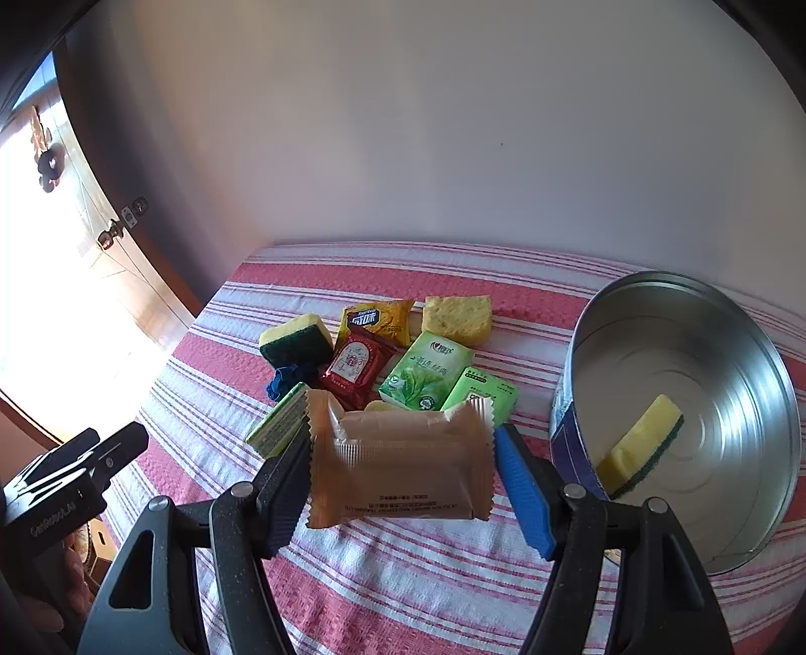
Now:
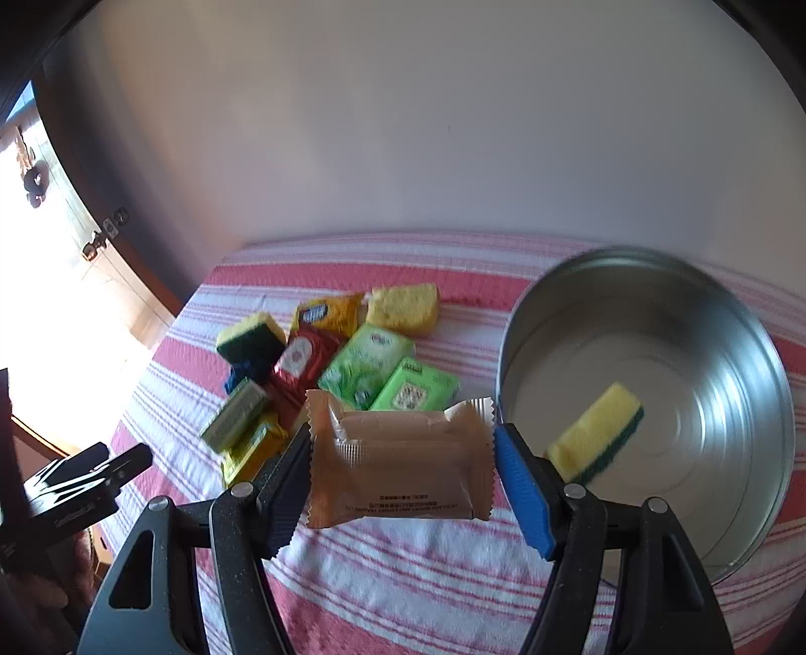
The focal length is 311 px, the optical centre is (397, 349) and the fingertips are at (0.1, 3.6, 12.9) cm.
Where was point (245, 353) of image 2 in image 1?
[291, 355]
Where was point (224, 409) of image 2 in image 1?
[274, 413]
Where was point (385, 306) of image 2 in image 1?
[441, 315]
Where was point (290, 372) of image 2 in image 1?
[345, 376]
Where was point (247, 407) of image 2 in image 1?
[302, 412]
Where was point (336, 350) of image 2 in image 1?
[393, 357]
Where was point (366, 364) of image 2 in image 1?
[429, 371]
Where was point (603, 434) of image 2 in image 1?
[654, 438]
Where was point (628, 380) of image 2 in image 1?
[669, 392]
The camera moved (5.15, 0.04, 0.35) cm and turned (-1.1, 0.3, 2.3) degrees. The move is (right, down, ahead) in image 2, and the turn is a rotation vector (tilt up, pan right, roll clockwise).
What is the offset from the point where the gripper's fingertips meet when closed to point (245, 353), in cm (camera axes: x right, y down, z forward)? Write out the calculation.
In image 1: (291, 355)
Lens distortion: too large to triangulate
Depth by eye ≈ 31.0 cm
Right of the camera ≈ -16.6 cm
Down from the camera ≈ 0.4 cm
Offset = (right, down, depth) − fingertips = (-16.6, 0.4, 31.0) − (0.1, 3.6, 12.9) = (-16.7, -3.2, 18.1) cm
Is that point where the fingertips would close? no
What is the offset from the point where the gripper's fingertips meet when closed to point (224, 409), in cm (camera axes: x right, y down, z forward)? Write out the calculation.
In image 1: (274, 413)
Lens distortion: too large to triangulate
Depth by eye ≈ 24.2 cm
Right of the camera ≈ -15.4 cm
Down from the camera ≈ 5.4 cm
Offset = (right, down, depth) − fingertips = (-15.4, 5.4, 24.2) − (0.1, 3.6, 12.9) = (-15.5, 1.8, 11.3) cm
Is that point where the fingertips would close? no
